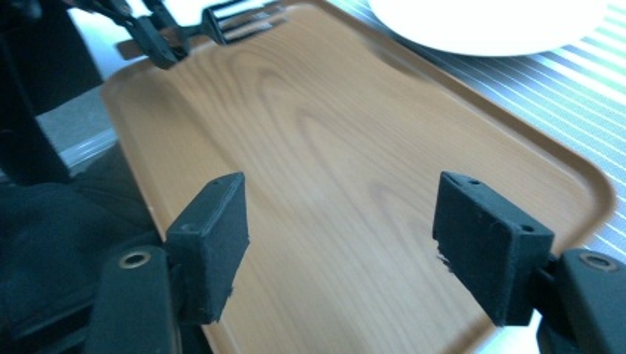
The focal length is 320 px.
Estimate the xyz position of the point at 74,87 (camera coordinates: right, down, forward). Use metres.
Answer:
(-0.898, -0.335, 1.202)

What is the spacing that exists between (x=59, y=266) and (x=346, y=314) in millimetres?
183

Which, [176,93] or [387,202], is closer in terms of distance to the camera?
[387,202]

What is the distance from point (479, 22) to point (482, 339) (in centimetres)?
31.0

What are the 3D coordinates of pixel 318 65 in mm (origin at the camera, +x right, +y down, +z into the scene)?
(6, -111, 320)

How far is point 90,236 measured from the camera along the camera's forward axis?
22.7 centimetres

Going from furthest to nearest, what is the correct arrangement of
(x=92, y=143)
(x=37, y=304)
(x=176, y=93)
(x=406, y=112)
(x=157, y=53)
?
(x=92, y=143)
(x=176, y=93)
(x=406, y=112)
(x=157, y=53)
(x=37, y=304)

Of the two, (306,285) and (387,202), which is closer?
(306,285)

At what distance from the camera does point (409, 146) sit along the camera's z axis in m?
0.252

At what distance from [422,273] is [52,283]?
227 millimetres

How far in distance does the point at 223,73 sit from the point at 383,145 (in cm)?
18.4

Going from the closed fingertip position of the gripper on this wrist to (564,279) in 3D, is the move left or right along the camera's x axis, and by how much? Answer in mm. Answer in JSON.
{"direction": "right", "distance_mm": 41}

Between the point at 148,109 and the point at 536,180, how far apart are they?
0.333m

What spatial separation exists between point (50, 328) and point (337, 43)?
0.327 meters

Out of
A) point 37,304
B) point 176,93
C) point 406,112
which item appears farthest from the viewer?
point 176,93

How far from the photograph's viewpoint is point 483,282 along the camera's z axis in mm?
79

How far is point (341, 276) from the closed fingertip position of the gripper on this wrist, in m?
0.104

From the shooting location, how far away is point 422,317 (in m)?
0.182

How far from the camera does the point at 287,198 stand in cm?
23.6

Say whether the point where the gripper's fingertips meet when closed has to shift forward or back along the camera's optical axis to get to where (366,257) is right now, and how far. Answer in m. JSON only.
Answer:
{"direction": "forward", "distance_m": 0.092}

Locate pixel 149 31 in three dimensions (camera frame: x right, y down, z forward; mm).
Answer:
(-121, -108, 237)

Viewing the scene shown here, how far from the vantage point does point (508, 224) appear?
0.071 metres

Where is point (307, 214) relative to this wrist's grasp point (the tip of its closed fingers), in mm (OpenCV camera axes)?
(-12, 20, 114)

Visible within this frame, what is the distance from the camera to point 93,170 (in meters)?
0.375

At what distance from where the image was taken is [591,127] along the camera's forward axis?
0.818 ft

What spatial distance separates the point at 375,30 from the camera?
0.334 meters
